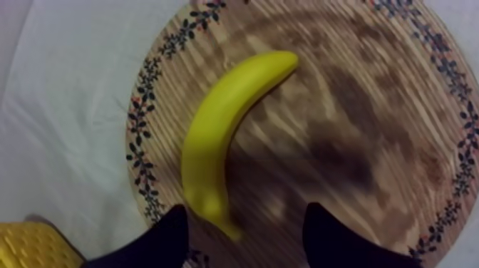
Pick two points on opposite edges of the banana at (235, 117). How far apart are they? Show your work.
True size: about 14.3 cm
Edge pixels: (203, 218), (256, 54)
Apparent size = sqrt((256 - 203)^2 + (218 - 54)^2) = 172 px
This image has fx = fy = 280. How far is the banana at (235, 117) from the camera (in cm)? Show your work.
Depth = focal length * true size / apparent size = 280 * 14.3 / 172 = 23.3 cm
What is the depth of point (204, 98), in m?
0.23
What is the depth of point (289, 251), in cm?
22.7
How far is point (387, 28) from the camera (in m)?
0.19
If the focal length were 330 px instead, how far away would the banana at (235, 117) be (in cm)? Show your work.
Depth = focal length * true size / apparent size = 330 * 14.3 / 172 = 27.4 cm
